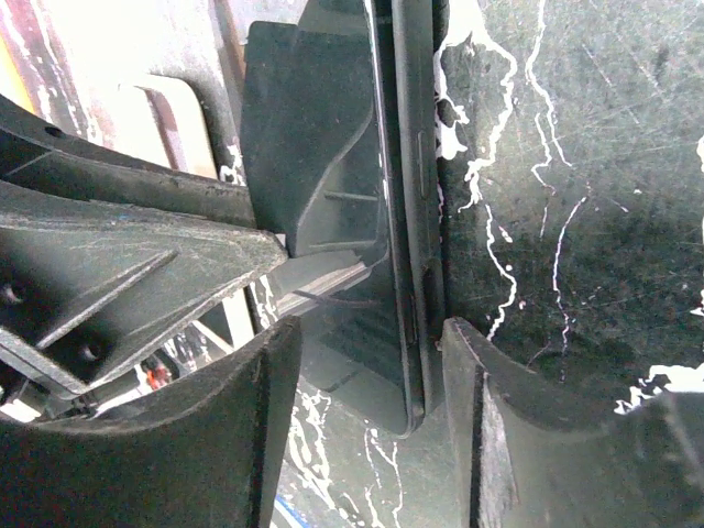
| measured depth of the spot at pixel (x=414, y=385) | 15.8 cm. |
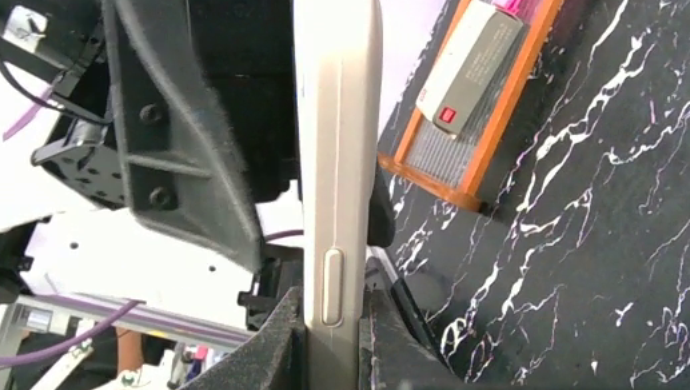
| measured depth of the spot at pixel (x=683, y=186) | 31.2 cm. |
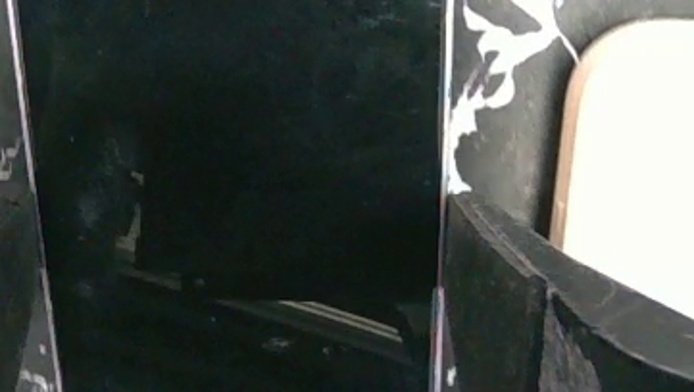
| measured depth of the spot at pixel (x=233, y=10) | 12.9 cm. |
